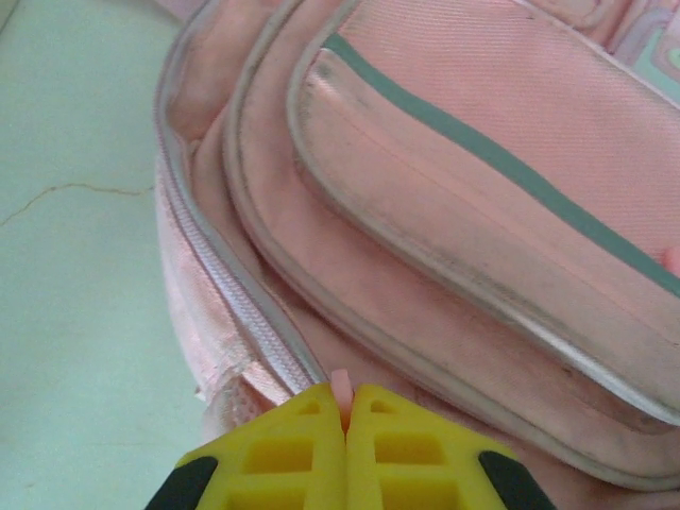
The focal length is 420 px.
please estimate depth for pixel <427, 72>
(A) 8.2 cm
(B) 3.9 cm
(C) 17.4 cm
(C)
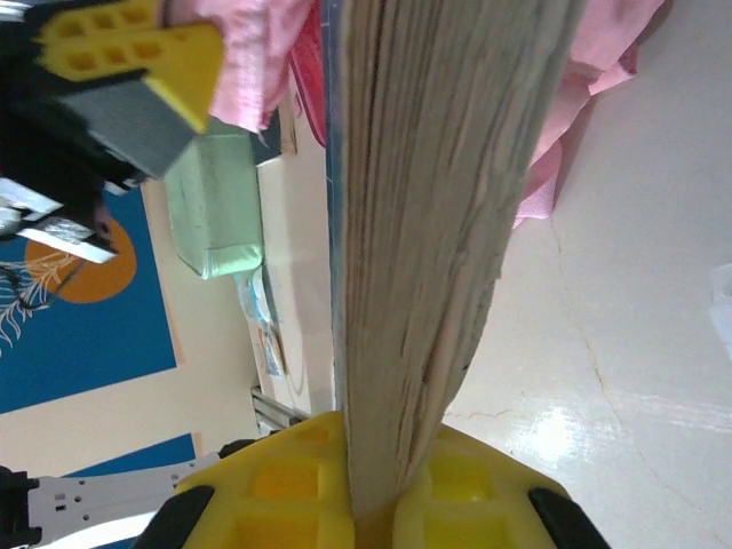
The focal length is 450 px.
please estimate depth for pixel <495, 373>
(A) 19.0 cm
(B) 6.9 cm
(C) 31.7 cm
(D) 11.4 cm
(C)
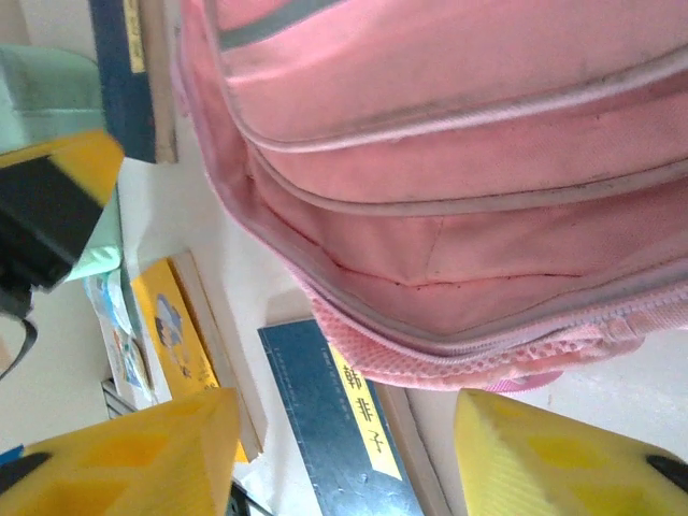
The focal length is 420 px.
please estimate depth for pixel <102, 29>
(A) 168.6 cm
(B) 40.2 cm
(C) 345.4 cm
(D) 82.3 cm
(B)
